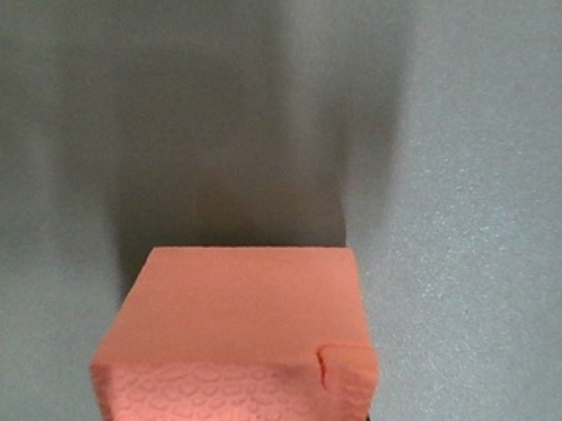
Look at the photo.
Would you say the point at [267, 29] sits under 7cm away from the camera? no
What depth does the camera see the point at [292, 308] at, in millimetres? 141mm
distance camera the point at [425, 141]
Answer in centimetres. 17.8cm
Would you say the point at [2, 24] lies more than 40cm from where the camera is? no
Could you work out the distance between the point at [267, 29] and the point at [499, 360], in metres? 0.128m
